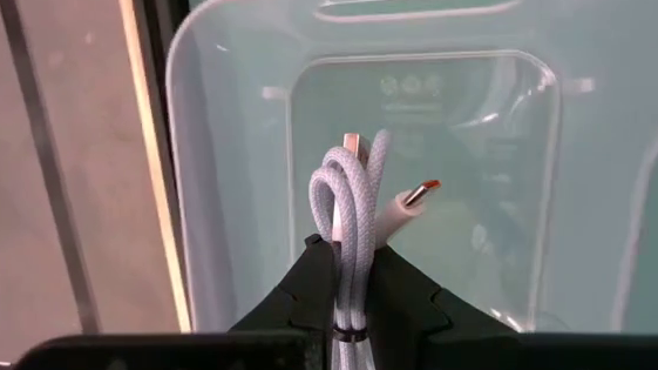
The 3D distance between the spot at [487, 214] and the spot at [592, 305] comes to 67 mm.
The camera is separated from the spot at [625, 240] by 173 mm.
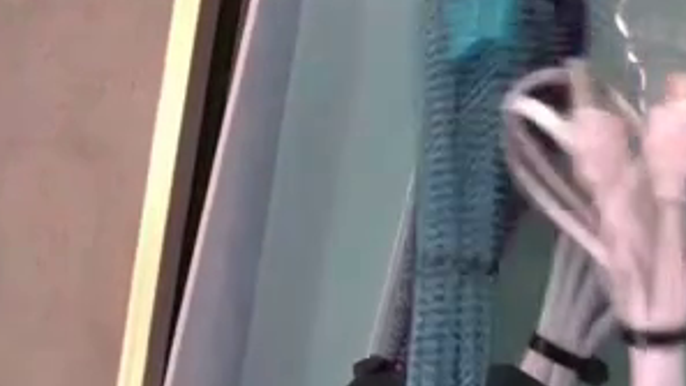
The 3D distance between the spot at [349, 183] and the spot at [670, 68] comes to 87 mm.
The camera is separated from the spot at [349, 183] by 210 mm.
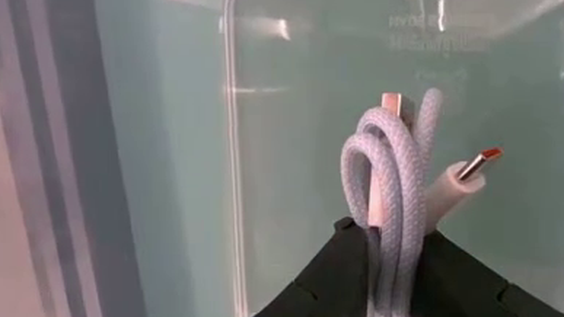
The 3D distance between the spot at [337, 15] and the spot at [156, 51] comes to 57 mm.
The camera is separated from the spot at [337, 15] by 122 mm.
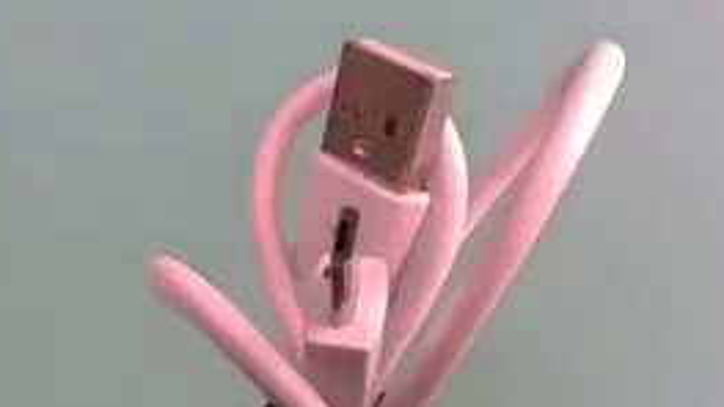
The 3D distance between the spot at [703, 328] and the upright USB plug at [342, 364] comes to 161 mm.
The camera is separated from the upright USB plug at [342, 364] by 94 mm.
